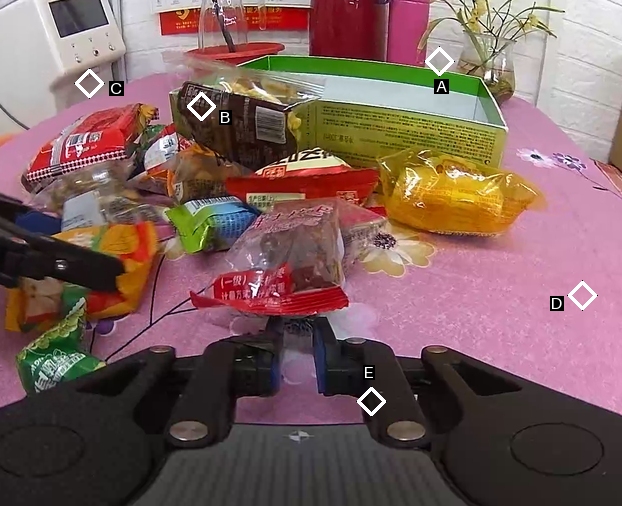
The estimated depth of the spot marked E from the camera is 68 mm.
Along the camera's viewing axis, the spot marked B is 215 mm out.
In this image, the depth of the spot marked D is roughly 188 mm.
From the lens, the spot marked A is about 617 mm away.
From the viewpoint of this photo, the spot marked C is 694 mm away.
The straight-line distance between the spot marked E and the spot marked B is 208 mm.
